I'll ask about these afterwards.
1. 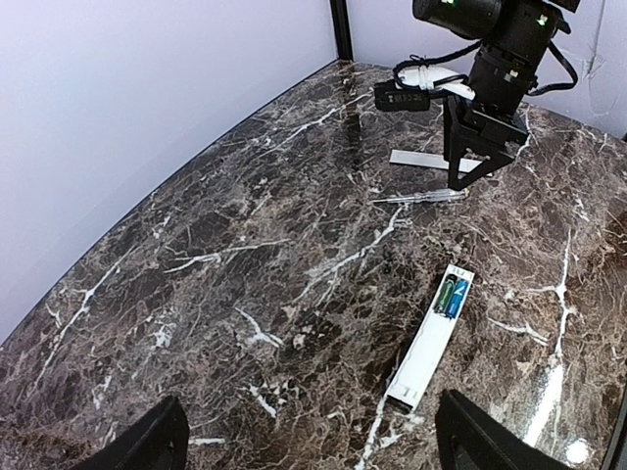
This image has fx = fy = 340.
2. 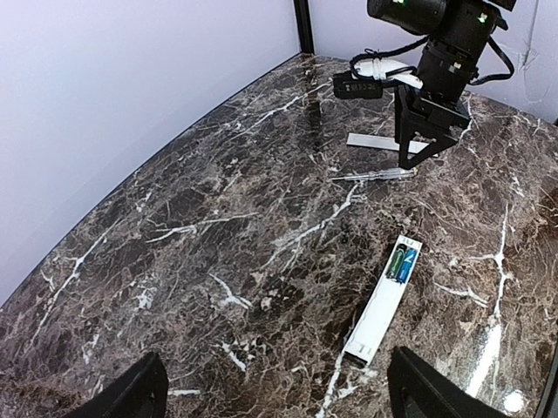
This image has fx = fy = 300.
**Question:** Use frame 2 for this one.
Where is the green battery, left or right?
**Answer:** right

